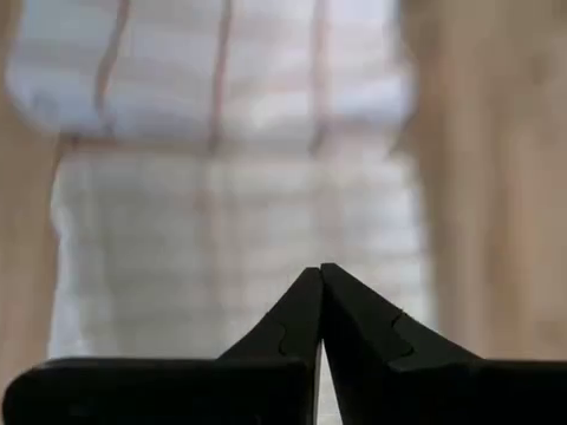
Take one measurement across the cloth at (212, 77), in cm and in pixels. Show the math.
Real size ≈ 27.6 cm
Edge pixels: (7, 77), (412, 77)
Size in the image = 412 - 7 = 405 px
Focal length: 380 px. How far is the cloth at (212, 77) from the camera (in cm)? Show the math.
Distance = focal length * real size / size in the image = 380 * 27.6 / 405 = 25.9 cm
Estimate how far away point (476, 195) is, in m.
0.273
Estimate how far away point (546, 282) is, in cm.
26.6
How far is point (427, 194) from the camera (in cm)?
26.7
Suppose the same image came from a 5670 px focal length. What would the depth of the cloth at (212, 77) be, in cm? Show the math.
Distance = focal length * real size / size in the image = 5670 * 27.6 / 405 = 386.4 cm
